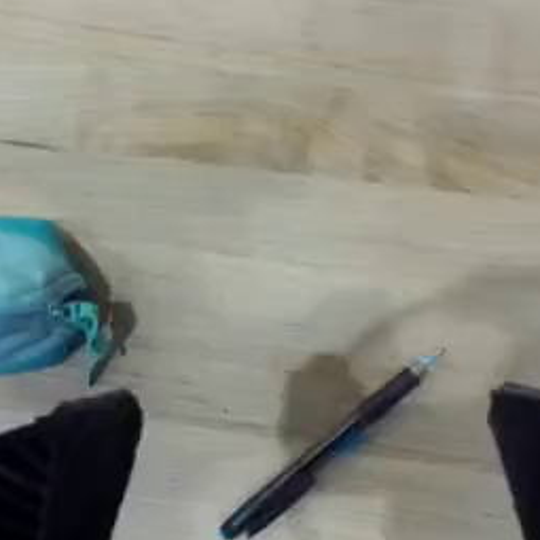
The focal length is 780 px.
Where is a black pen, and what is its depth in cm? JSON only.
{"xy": [329, 447], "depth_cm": 39.1}
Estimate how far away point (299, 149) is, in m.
0.397
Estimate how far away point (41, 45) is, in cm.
41.5
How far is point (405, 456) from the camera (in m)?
0.392
